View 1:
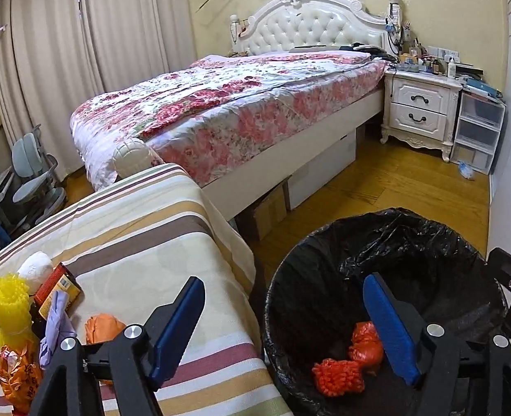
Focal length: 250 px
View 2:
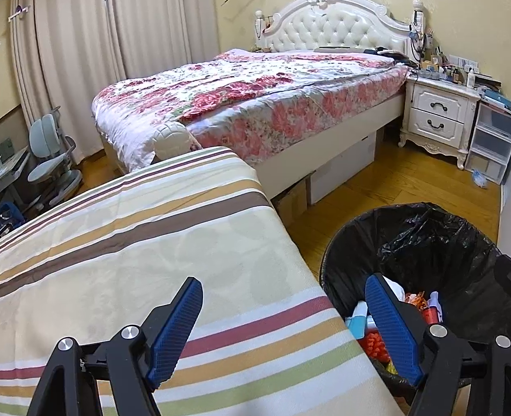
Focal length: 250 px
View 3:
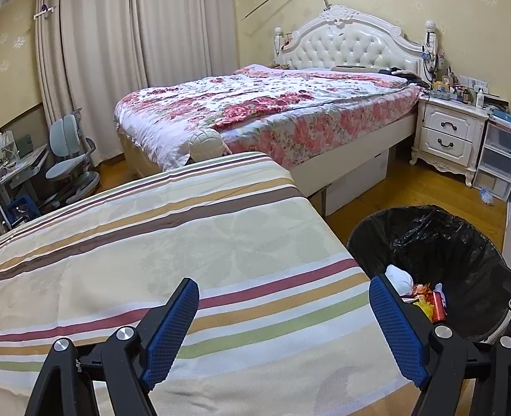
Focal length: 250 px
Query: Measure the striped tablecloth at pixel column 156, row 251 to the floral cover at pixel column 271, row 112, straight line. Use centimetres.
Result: 65.9 centimetres.
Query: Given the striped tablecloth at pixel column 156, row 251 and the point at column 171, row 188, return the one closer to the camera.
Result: The striped tablecloth at pixel column 156, row 251.
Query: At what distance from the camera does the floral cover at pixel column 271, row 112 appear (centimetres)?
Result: 79.1 centimetres.
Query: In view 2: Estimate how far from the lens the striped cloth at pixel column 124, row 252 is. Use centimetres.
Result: 23.5 centimetres.
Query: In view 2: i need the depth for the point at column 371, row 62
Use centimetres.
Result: 118.8 centimetres.
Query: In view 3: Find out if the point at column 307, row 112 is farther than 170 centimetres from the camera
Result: No.
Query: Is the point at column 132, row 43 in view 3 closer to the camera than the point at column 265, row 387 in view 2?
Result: No.
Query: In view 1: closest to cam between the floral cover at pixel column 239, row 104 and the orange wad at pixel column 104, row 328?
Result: The orange wad.
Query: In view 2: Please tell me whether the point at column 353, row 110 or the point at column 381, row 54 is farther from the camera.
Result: The point at column 381, row 54.
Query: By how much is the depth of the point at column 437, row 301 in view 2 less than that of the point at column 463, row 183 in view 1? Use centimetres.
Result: 83.4 centimetres.
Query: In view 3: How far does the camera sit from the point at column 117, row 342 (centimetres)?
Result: 6.5 centimetres.
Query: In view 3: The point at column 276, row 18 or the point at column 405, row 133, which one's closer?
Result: The point at column 405, row 133.
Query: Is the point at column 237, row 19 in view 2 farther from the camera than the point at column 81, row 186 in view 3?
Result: Yes.
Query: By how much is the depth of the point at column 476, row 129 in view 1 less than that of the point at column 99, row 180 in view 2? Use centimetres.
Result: 85.0 centimetres.
